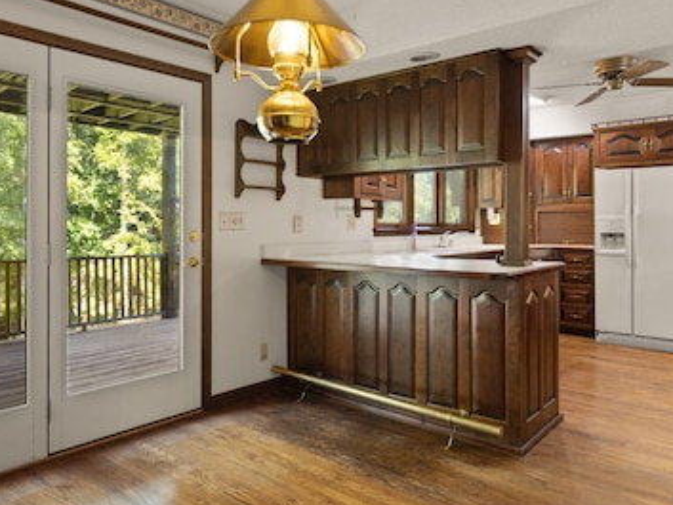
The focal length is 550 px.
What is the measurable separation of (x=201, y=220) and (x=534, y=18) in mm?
2235

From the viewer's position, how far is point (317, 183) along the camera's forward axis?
435 cm

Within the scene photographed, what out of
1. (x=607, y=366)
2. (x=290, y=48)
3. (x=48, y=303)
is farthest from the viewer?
(x=607, y=366)

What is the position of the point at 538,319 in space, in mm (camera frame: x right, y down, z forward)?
(1158, 378, 3190)

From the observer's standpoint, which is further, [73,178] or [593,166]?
[593,166]

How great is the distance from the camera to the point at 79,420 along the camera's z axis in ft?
9.80

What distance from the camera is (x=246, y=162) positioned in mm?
3784

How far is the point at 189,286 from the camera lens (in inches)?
137

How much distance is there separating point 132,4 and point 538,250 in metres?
4.83

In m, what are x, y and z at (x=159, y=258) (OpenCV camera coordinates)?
(-1.09, 0.03, 3.34)

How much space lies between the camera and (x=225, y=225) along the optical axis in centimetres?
368

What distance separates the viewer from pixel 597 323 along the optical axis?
564 centimetres

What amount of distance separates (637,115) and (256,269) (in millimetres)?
4129

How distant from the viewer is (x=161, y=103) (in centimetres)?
329

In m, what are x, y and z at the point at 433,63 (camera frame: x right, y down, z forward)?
(0.62, -1.21, 3.47)

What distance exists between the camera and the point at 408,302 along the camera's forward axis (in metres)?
3.44

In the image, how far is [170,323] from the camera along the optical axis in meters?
3.42

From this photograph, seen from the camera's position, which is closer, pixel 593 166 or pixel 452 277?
pixel 452 277

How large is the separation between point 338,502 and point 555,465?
116cm

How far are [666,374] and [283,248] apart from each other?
3.20 metres

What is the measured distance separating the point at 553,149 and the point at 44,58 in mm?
5257

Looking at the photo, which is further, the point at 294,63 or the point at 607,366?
the point at 607,366

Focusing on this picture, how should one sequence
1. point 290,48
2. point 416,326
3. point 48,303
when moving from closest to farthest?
point 290,48, point 48,303, point 416,326
